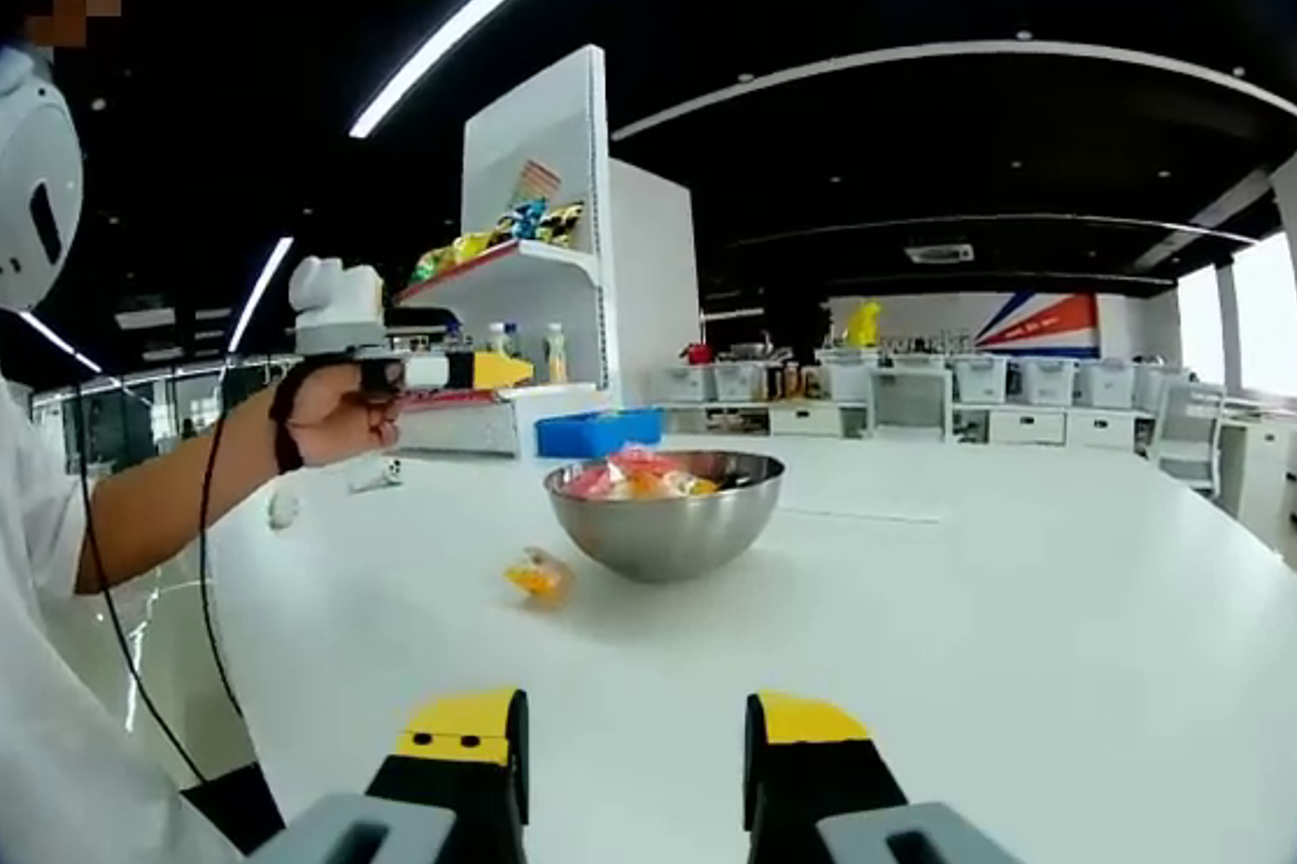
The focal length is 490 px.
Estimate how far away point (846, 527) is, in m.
0.49
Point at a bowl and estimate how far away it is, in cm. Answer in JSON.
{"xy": [664, 536], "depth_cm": 32.9}
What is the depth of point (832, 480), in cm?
70.8
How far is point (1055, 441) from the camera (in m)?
1.66
